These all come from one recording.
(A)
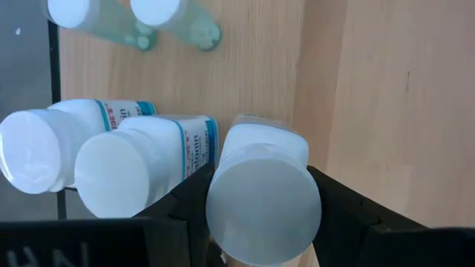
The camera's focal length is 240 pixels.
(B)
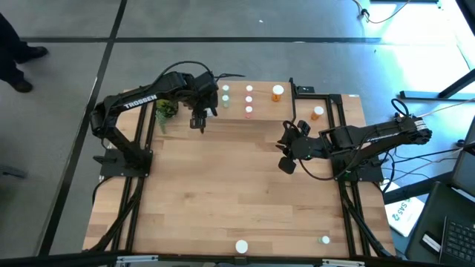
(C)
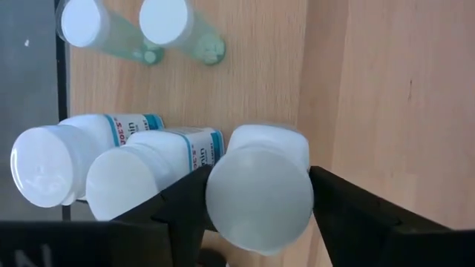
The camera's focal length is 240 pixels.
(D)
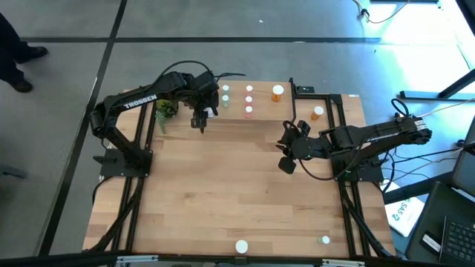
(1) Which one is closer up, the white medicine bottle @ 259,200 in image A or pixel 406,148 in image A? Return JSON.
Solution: {"result": "white medicine bottle @ 259,200 in image A"}
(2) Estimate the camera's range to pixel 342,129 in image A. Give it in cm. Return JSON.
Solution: {"result_cm": 28.9}
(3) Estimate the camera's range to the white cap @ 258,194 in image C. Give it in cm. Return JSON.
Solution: {"result_cm": 8.5}
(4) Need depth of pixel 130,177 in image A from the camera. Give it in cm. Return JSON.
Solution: {"result_cm": 9.7}
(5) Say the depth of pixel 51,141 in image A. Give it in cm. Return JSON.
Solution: {"result_cm": 10.5}
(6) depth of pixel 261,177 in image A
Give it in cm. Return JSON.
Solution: {"result_cm": 7.6}
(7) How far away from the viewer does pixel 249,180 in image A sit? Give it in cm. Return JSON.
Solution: {"result_cm": 7.6}
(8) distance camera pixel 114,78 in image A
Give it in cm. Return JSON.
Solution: {"result_cm": 18.7}
